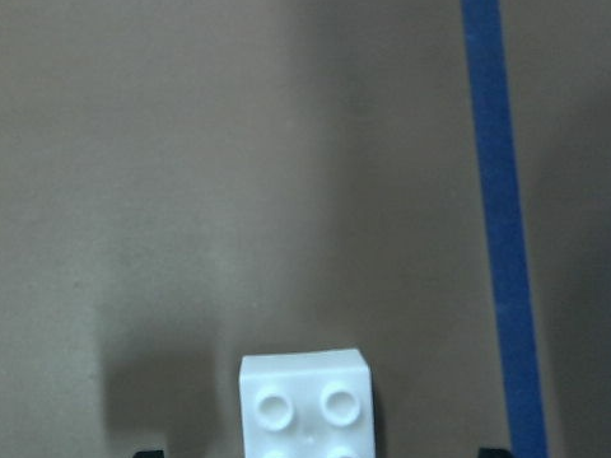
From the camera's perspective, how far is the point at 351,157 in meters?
0.162

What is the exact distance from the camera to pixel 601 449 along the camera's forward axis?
0.169 meters

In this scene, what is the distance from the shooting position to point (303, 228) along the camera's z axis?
162 millimetres

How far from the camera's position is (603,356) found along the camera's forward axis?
0.168 meters

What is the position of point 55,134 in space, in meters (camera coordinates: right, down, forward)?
(-0.067, -0.026, 0.157)

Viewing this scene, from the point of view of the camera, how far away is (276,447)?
0.481 feet

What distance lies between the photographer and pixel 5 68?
0.510ft

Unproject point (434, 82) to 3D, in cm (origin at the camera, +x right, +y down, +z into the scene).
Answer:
(3.5, -3.9, 16.2)

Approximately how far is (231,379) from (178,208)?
50 mm

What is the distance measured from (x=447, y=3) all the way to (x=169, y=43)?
7.5 centimetres

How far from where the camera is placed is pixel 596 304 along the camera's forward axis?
16.7 centimetres

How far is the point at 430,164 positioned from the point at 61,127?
0.329 feet

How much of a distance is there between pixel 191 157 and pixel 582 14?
112 mm

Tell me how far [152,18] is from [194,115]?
0.090 feet

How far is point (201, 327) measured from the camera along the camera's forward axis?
162 millimetres

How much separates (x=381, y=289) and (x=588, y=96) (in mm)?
77

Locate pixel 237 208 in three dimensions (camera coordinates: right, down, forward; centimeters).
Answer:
(-1.9, -0.6, 16.1)

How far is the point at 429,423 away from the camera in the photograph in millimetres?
167
